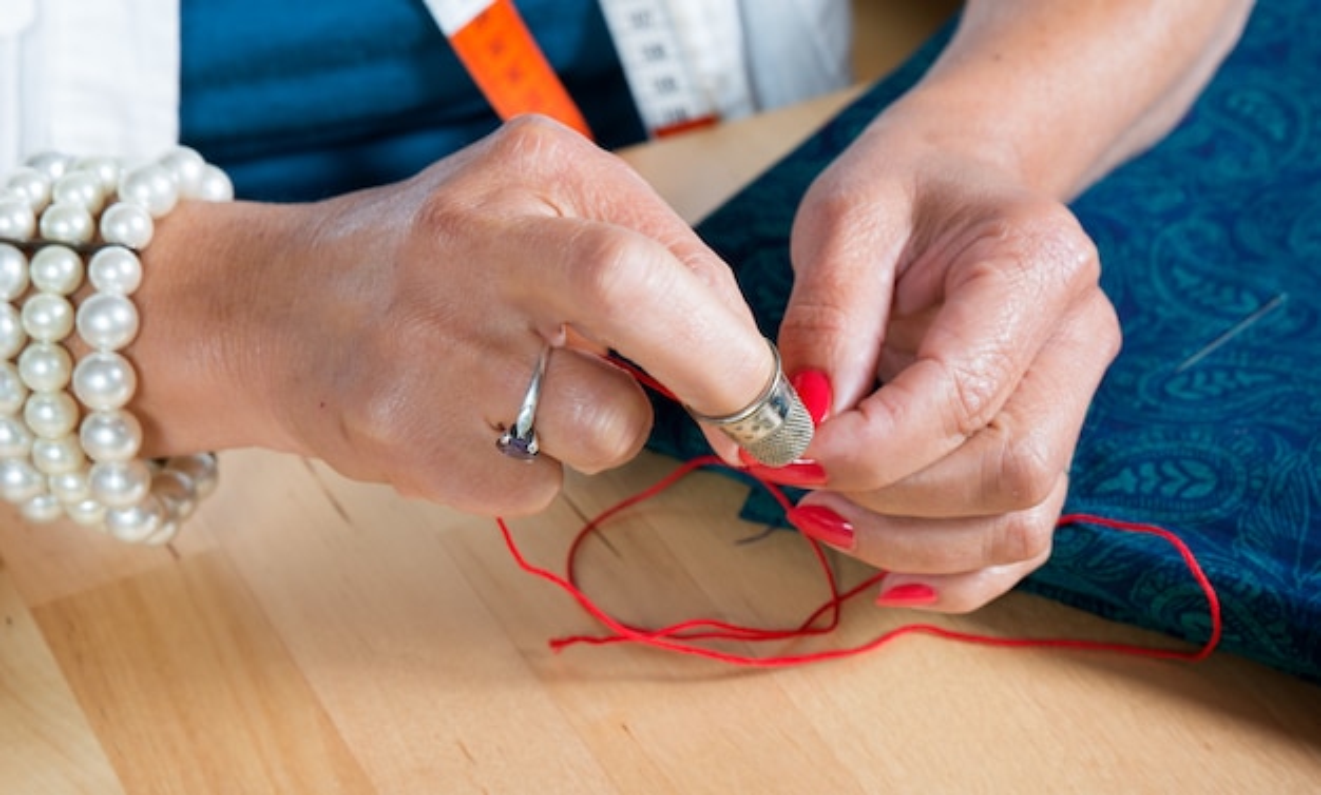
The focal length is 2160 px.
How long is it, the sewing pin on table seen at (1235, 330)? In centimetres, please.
roughly 3.4 cm

